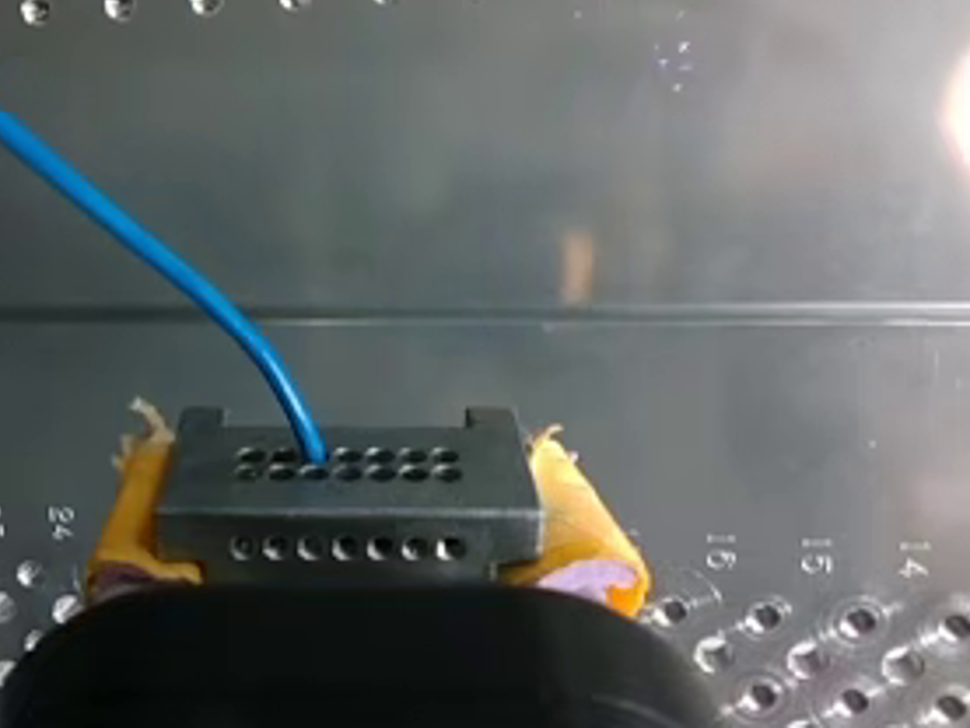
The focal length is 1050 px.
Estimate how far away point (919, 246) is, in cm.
21.3
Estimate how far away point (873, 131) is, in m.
0.210
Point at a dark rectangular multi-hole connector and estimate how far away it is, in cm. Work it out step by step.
Position in the image: (414, 509)
Edges: (162, 497), (537, 497)
Size in the image = 537 - 162 = 375 px
Actual size ≈ 4.1 cm
Depth = focal length · actual size / size in the image = 1050 · 4.1 / 375 = 11.5 cm
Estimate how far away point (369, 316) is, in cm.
24.1
